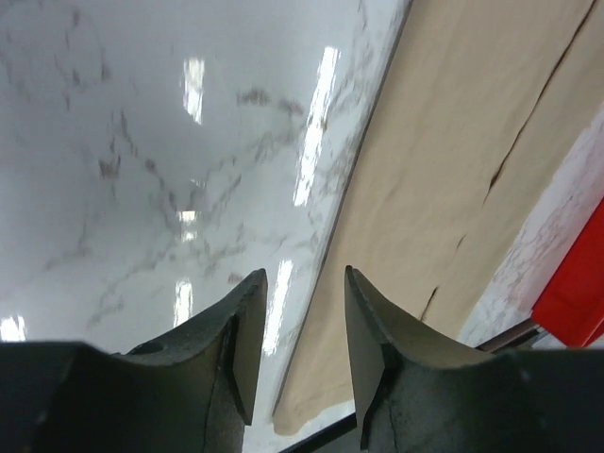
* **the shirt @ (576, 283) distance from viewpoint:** 50.6 cm
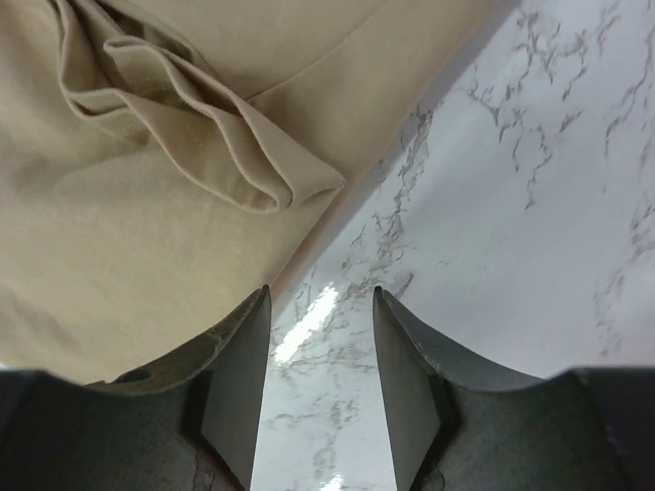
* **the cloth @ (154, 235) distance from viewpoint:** 15.0 cm
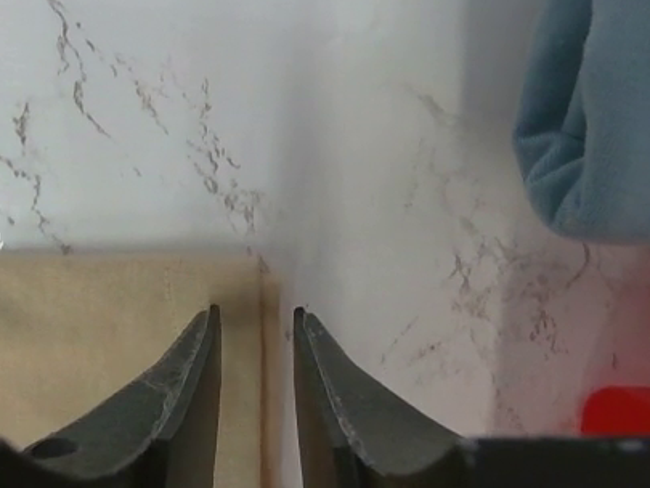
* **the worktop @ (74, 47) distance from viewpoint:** 15.1 cm
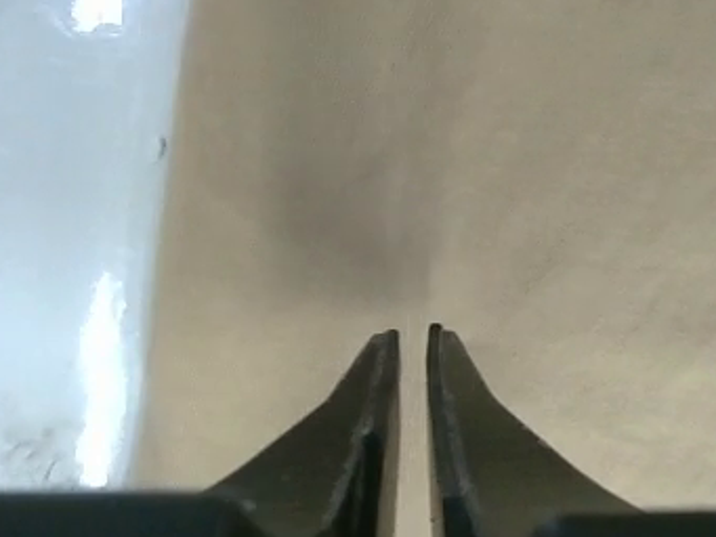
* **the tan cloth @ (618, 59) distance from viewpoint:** 13.9 cm
